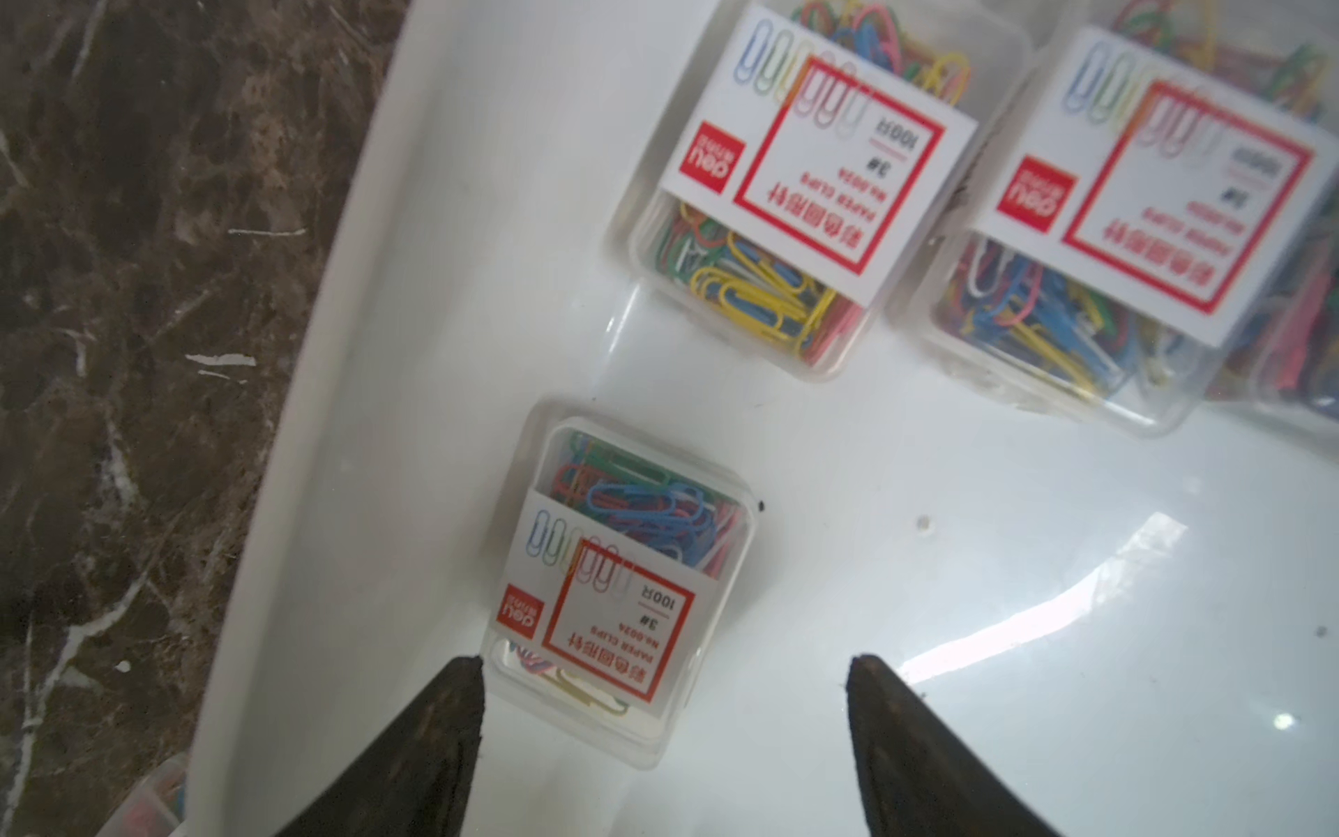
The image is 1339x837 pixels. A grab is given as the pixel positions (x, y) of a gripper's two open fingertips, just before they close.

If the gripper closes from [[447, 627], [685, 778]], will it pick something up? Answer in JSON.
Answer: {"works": false, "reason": "slips"}

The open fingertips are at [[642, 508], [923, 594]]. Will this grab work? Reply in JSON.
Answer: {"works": false, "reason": "finger_hits_object"}

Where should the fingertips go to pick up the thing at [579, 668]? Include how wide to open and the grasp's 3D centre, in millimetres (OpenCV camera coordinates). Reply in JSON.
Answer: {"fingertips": [[496, 529], [740, 668]], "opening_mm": 75, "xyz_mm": [-14, 46, 128]}

